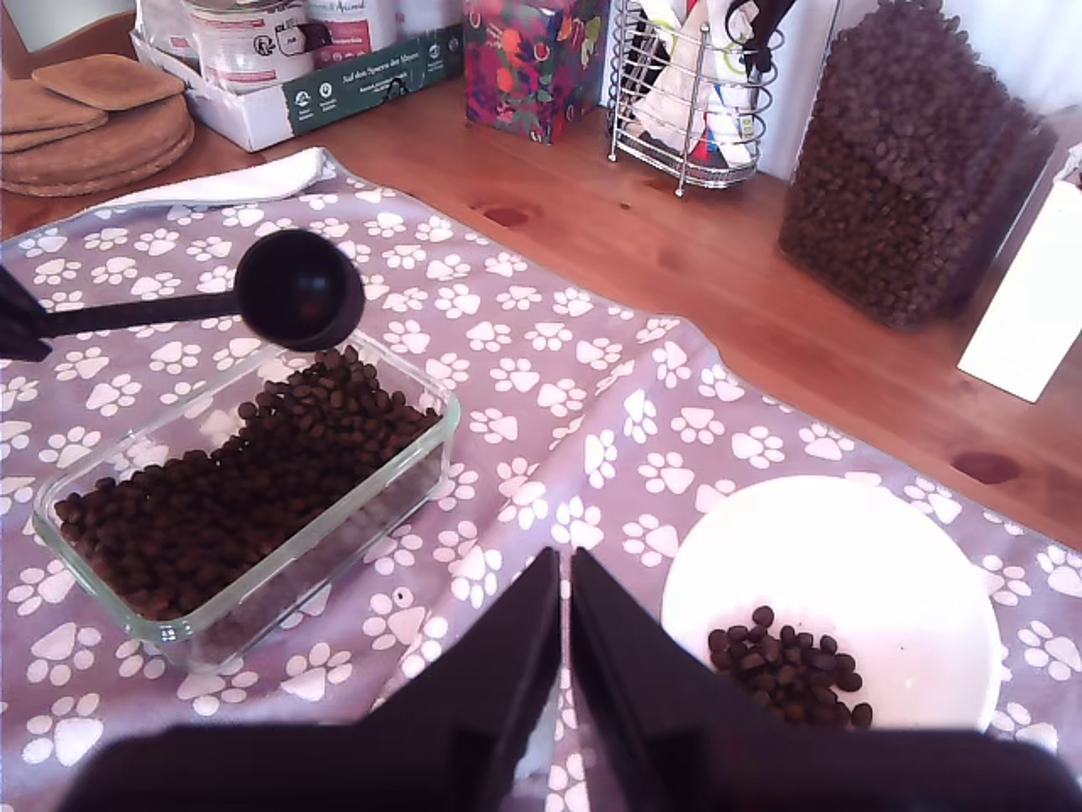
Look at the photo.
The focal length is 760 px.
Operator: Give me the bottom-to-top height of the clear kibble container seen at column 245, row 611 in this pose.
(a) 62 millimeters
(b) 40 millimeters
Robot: a
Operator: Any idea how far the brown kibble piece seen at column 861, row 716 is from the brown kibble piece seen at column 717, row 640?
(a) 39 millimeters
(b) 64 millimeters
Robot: b
